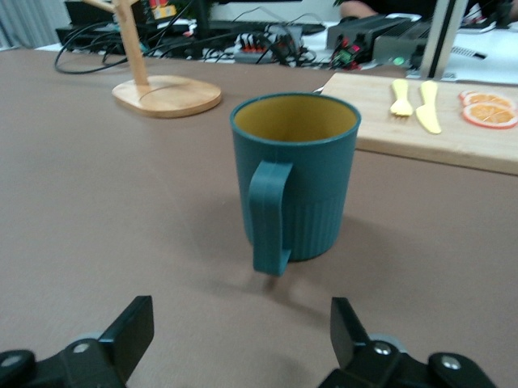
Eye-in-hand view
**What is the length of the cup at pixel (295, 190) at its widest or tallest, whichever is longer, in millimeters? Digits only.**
121

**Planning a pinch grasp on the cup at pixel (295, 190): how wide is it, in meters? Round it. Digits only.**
0.07

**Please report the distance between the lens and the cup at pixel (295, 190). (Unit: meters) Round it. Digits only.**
0.19

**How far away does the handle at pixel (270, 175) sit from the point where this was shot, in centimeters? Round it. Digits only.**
17

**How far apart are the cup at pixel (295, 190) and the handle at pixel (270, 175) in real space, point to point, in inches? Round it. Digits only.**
1

